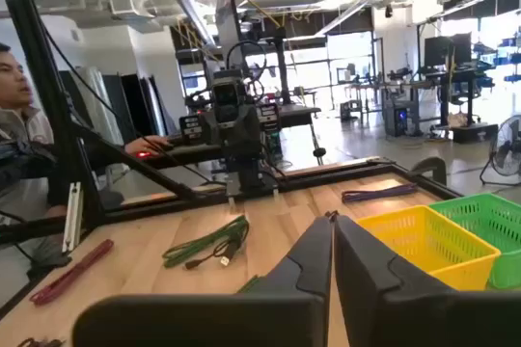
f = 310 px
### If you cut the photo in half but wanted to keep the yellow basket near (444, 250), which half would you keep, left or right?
right

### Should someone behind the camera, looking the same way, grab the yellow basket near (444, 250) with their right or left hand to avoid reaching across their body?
right

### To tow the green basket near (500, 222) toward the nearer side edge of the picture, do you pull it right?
yes

